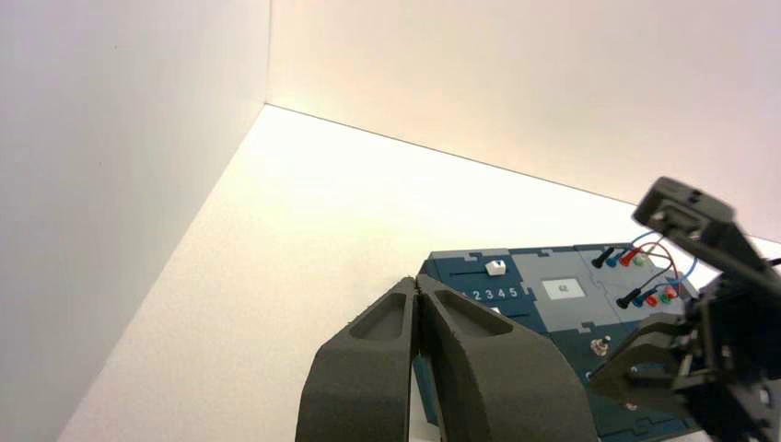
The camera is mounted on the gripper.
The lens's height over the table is 423 mm.
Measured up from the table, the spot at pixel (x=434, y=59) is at 156 mm.
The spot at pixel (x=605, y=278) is 84 mm above the table.
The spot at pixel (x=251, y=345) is 0 mm above the table.
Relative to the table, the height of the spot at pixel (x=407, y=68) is 131 mm.
